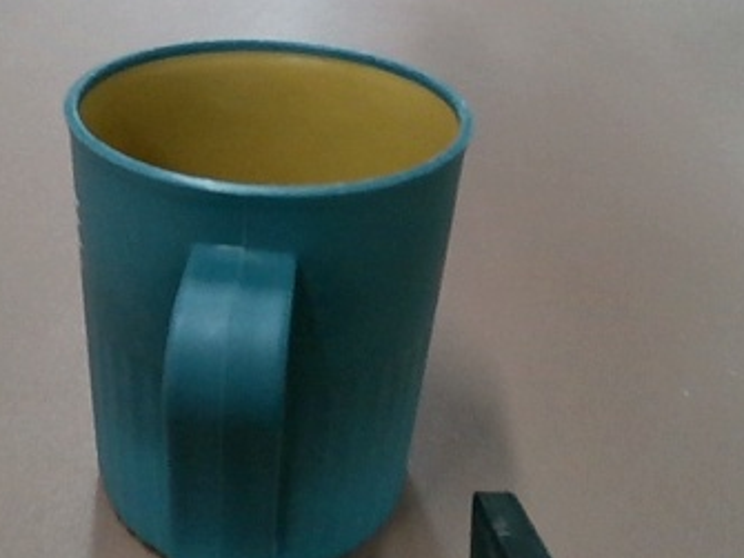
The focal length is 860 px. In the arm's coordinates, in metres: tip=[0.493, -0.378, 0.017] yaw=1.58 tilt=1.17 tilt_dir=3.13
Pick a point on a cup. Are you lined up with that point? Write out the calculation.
Cup: at (325, 161)
Where the gripper would land if it went straight down: (221, 506)
Gap right in the picture ≈ 0.021 m
Gap up in the picture ≈ 0.072 m
Picture right, in the arm's axes = (cos(yaw), sin(yaw)) = (cos(1.58), sin(1.58)) = (-0.009, 1.000)
Picture up, in the arm's axes = (-sin(yaw), cos(yaw)) = (-1.000, -0.009)
Move = gap right × picture right + gap up × picture up = 0.021 × (-0.009, 1.000) + 0.072 × (-1.000, -0.009) = (-0.072, 0.020) m
Goal = tip + move = (0.493, -0.378) + (-0.072, 0.020) = (0.421, -0.358) m
Length of the move = √((-0.072)² + 0.020²) = 0.075 m
Lined up (within 0.02 m)? 0.075 ≥ 0.02, so no
